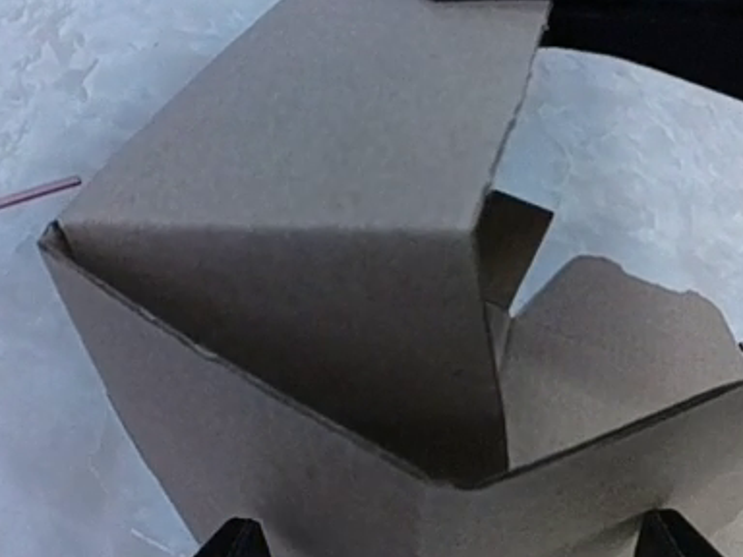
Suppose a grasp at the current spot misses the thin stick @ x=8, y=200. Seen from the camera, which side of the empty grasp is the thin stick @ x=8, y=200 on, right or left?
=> Left
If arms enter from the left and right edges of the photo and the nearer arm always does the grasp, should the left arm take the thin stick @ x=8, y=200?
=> Yes
